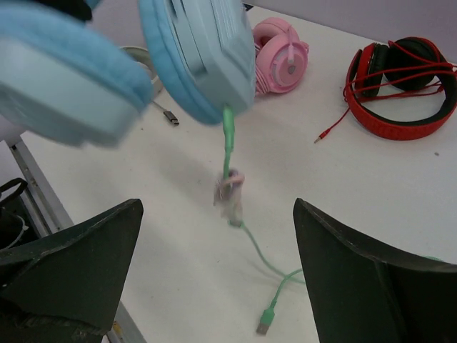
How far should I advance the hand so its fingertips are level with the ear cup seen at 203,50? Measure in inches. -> 3.2
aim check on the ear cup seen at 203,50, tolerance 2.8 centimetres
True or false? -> false
